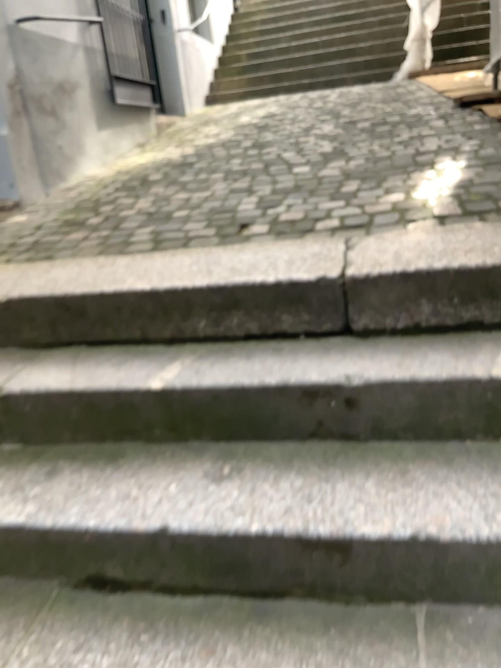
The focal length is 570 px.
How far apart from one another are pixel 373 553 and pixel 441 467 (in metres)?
0.26

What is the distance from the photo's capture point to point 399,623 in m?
1.04

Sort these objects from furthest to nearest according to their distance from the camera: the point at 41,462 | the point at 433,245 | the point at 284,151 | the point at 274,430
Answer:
the point at 284,151 → the point at 433,245 → the point at 41,462 → the point at 274,430

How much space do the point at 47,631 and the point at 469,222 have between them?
1.61 metres

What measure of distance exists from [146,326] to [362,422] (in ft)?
2.24

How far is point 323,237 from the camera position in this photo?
1.84 m

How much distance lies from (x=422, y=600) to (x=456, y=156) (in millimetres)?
2116

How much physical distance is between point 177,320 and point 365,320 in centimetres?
52

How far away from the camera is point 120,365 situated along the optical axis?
1.54 meters

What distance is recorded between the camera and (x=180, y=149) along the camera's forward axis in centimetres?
400

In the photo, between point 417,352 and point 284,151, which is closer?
point 417,352

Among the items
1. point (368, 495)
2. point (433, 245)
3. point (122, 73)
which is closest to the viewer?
point (368, 495)

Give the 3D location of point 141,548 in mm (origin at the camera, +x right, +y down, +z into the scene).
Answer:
(-221, 450, 1151)

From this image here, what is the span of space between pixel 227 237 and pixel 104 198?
3.90 ft

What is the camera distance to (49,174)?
3.12 metres

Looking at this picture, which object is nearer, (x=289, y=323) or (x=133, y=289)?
(x=289, y=323)

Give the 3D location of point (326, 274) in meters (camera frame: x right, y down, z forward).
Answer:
(0.20, -0.14, 1.47)

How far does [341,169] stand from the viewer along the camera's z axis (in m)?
2.72

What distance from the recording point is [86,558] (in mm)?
1210

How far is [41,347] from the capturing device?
1722mm

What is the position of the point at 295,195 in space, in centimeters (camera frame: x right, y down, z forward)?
(19, -55, 239)

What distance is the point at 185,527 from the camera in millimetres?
1117

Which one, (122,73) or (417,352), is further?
(122,73)
